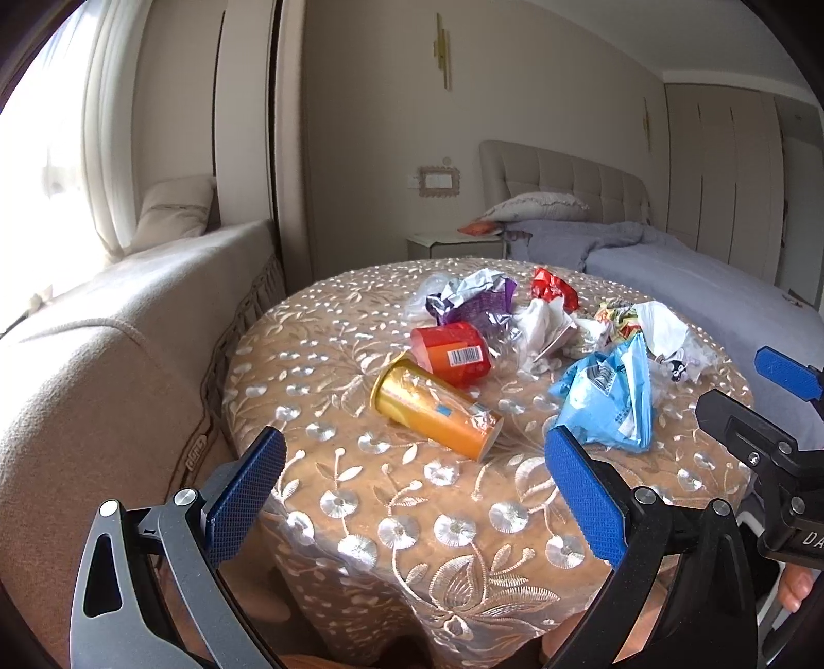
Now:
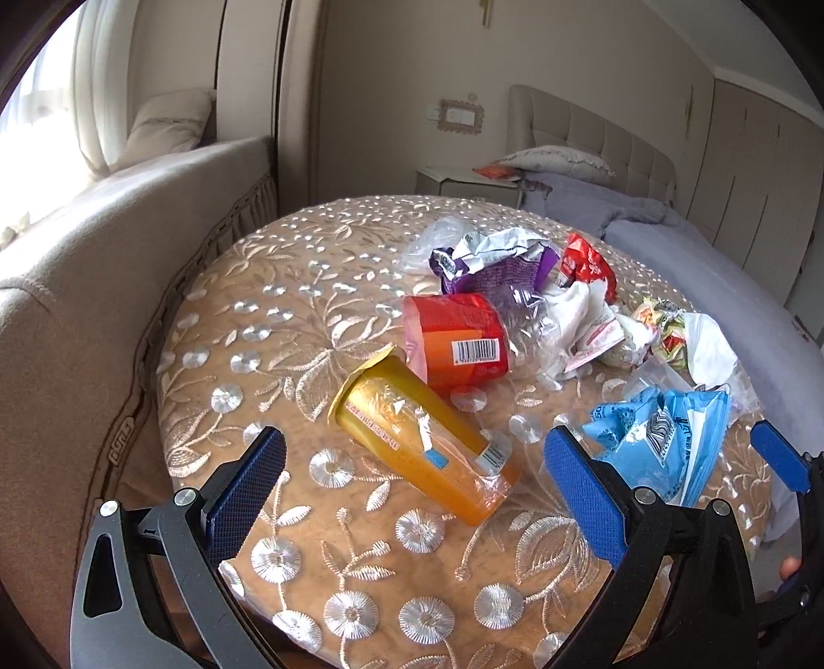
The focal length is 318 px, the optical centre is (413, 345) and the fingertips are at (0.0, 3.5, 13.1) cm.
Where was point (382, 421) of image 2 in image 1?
[407, 394]
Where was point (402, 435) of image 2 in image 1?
[421, 400]
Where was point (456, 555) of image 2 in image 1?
[470, 484]
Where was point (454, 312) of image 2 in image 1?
[446, 333]
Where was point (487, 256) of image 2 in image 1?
[465, 293]
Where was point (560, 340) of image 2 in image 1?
[529, 344]
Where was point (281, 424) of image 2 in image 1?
[333, 422]
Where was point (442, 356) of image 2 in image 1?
[442, 362]
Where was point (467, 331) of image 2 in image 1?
[457, 343]
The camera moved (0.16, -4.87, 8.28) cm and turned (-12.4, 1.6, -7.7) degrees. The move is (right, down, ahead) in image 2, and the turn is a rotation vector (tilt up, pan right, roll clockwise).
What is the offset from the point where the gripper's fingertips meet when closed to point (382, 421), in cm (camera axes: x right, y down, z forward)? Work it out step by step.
Same point in image 1: (407, 394)
Lens distortion: small
Without the rotation = (407, 394) rotated by (12.4, -1.6, 7.7) degrees = (396, 323)
Parallax in y = 323 - 421 = -98 px
Pixels from centre = 323 - 345 = -22 px
Depth = (focal length * move down - pixels from centre * move ahead) / parallax = (318 * (-4.87) - (-22) * 8.28) / (-98) = (-1548.66 - (-182.16)) / (-98) = -1366.5 / (-98) = 13.9 cm
Right of the camera ≈ -1.4 cm
Down from the camera ≈ 3.5 cm
From the fingertips = (right, down, depth) - fingertips = (-1.4, 3.5, 13.9) - (0.0, 3.5, 13.1) = (-1.4, 0.0, 0.8) cm
Would the fingertips close on that exact spot? maybe
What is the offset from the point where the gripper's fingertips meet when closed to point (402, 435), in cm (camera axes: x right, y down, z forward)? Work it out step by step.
Same point in image 1: (421, 400)
Lens distortion: small
Without the rotation = (421, 400) rotated by (12.4, -1.6, 7.7) degrees = (409, 331)
Parallax in y = 331 - 435 = -104 px
Pixels from centre = 331 - 345 = -14 px
Depth = (focal length * move down - pixels from centre * move ahead) / parallax = (318 * (-4.87) - (-14) * 8.28) / (-104) = (-1548.66 - (-115.92)) / (-104) = -1432.74 / (-104) = 13.8 cm
Right of the camera = (x - centre x) * depth / focal length = (402 - 413) * 13.8 / 318 = -0.5 cm
Down from the camera = (y - centre y) * depth / focal length = (435 - 345) * 13.8 / 318 = 3.9 cm
From the fingertips = (right, down, depth) - fingertips = (-0.5, 3.9, 13.8) - (0.0, 3.5, 13.1) = (-0.5, 0.4, 0.7) cm
Would the fingertips close on that exact spot? maybe
